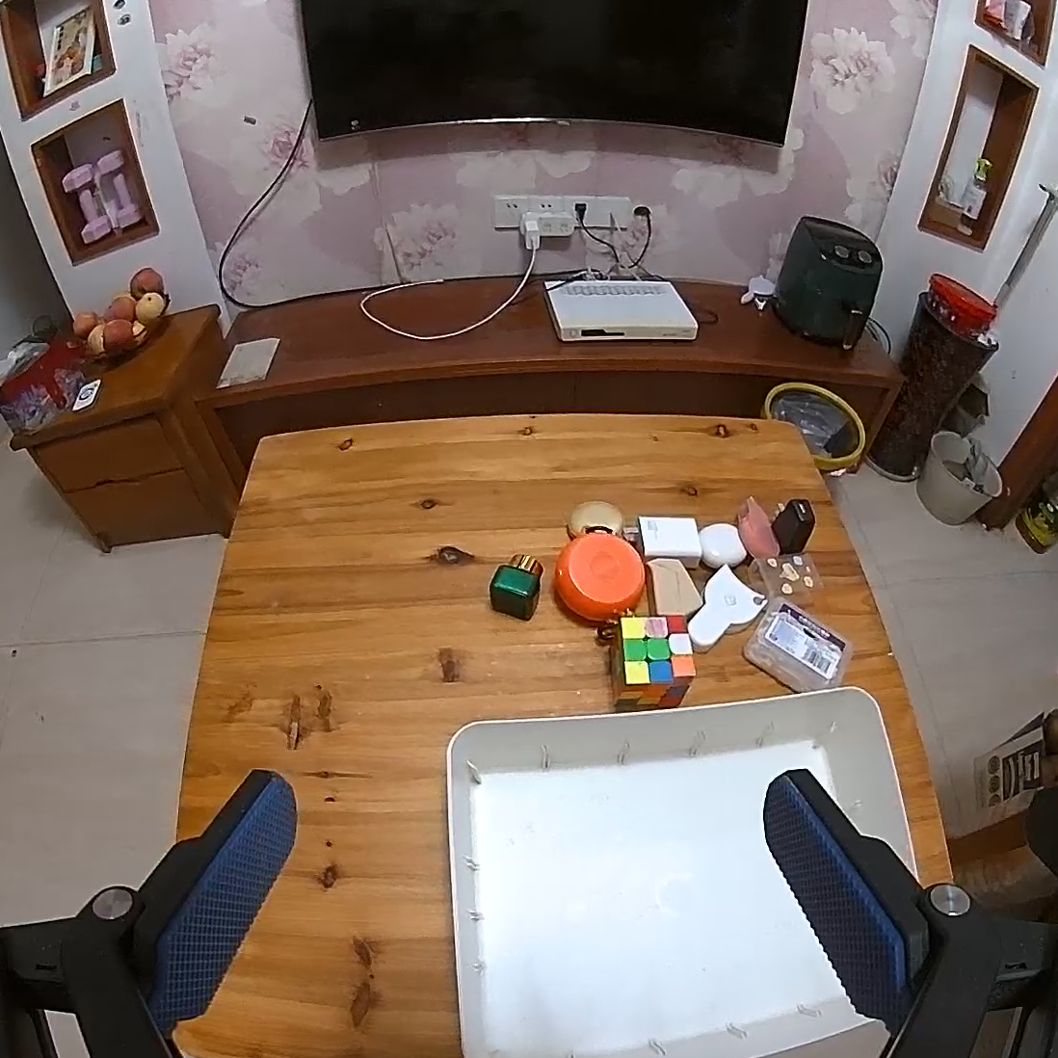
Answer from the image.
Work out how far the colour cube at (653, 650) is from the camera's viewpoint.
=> Looks like 17.0 inches.
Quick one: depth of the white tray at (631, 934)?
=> Around 14.6 inches.
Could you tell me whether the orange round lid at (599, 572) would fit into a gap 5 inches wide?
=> Yep.
